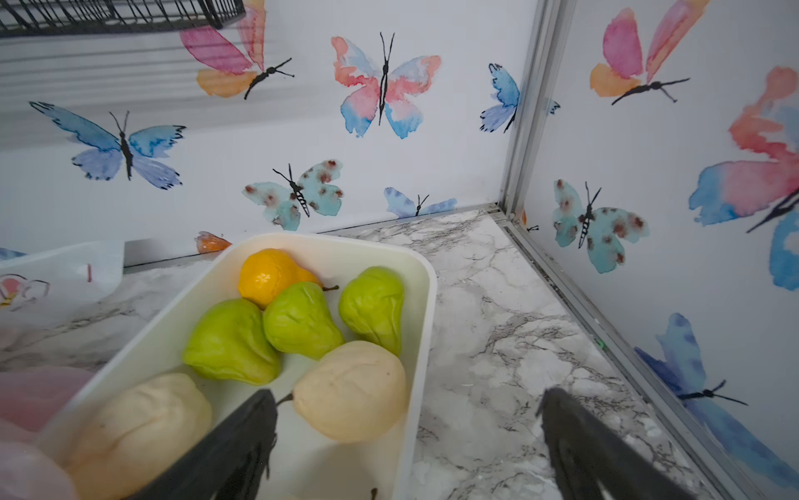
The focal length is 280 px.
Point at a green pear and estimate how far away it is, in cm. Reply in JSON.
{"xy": [301, 330], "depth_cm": 26.3}
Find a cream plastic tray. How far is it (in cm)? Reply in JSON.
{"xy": [326, 469], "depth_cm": 23.0}
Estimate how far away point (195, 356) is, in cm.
25.1
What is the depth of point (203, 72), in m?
0.33
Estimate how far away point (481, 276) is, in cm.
37.7
